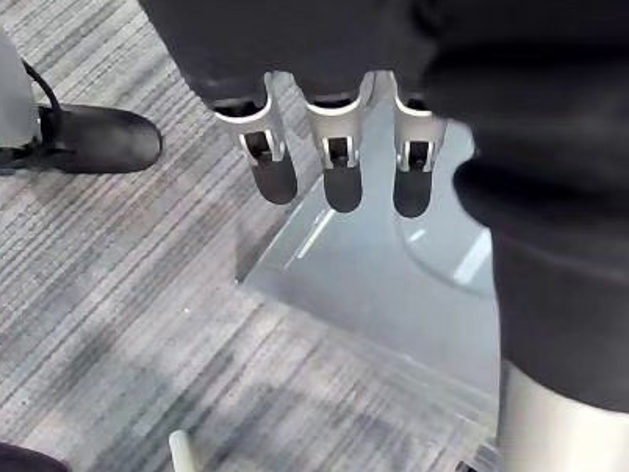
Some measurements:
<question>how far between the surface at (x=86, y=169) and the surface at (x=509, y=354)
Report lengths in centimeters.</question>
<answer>51.8 cm.</answer>
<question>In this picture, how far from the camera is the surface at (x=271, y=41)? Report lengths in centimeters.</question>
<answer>7.0 cm.</answer>
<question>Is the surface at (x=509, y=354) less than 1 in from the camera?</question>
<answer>No.</answer>
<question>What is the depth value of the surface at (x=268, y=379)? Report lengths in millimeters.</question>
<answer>605 mm.</answer>
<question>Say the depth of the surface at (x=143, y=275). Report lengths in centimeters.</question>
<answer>55.9 cm.</answer>
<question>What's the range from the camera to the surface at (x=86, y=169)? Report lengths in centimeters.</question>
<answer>50.8 cm.</answer>
